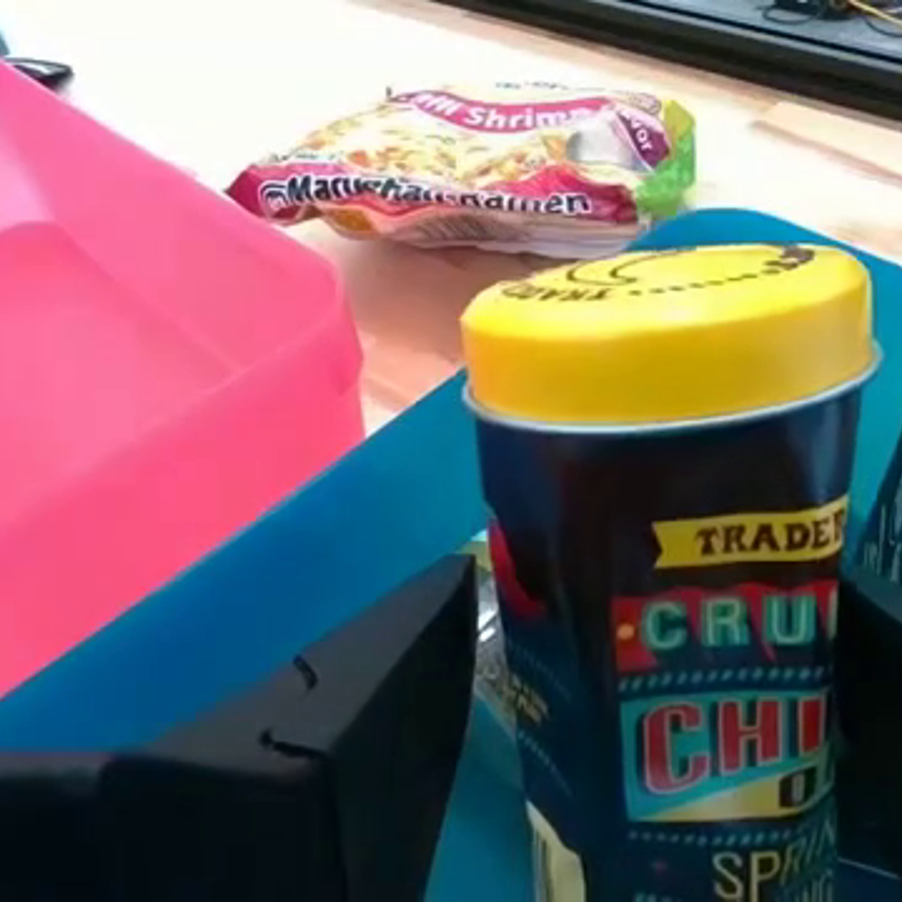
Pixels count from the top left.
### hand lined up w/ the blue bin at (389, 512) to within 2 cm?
no

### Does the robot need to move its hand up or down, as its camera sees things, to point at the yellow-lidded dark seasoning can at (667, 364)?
up

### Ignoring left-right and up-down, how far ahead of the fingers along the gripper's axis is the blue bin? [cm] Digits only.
4.7

